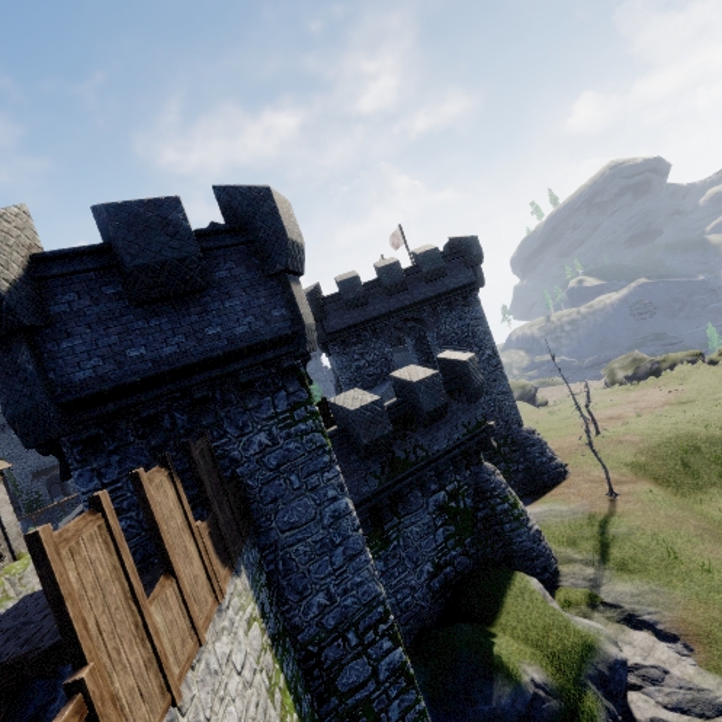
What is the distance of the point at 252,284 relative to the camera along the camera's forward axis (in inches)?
386

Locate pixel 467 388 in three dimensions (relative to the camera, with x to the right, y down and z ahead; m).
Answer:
(4.44, 1.15, 19.70)

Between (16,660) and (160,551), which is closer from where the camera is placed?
(160,551)

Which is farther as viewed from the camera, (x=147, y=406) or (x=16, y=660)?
(x=147, y=406)

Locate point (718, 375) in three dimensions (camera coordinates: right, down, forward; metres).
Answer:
(36.87, 1.48, 49.11)

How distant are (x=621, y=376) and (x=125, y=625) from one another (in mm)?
81641

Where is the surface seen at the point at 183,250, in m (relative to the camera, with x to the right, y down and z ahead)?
(-3.33, -2.07, 8.60)

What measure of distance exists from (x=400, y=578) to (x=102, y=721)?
1517 centimetres

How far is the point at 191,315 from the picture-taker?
9.00m

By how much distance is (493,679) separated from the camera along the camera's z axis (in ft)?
46.6

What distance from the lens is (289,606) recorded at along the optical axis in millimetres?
9598

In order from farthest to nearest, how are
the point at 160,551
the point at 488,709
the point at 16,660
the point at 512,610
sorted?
the point at 512,610 > the point at 488,709 > the point at 16,660 > the point at 160,551

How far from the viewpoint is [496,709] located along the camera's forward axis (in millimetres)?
13705

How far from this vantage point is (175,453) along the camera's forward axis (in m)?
8.87

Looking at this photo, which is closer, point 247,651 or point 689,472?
point 247,651

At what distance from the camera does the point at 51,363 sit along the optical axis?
25.0 feet

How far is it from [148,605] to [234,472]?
15.9 ft

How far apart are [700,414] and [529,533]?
24270 mm

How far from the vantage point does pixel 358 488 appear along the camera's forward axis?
16291mm

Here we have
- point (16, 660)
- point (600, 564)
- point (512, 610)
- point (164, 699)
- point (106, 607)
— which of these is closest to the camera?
point (106, 607)

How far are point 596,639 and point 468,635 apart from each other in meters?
3.88

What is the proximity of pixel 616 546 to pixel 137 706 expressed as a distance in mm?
20988

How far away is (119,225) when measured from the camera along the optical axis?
26.5ft
